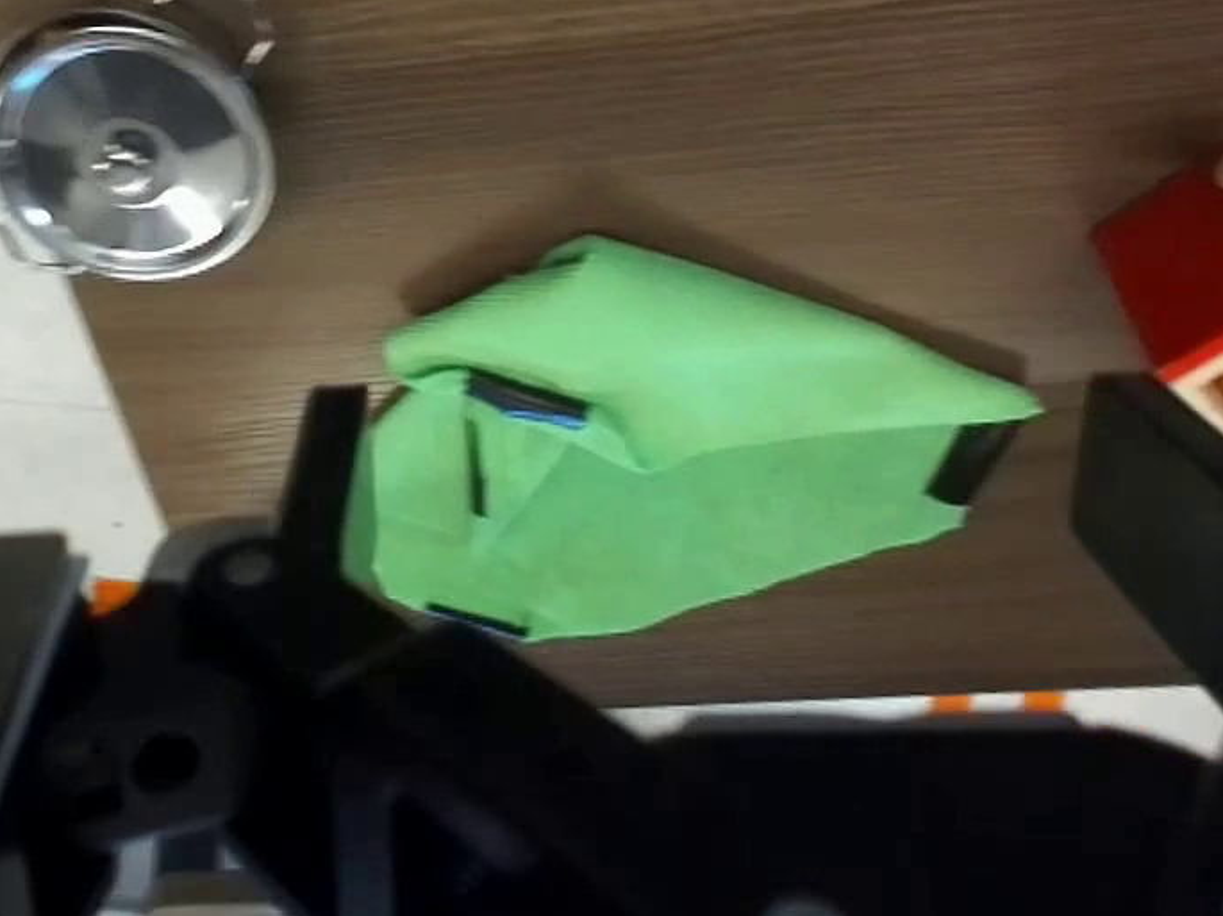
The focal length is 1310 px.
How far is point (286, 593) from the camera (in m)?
0.110
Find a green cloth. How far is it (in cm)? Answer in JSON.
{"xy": [736, 475], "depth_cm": 56.1}
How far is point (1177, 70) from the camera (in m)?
0.444
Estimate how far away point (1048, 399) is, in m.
0.525
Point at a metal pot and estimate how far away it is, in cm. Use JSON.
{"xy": [125, 136], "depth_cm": 46.3}
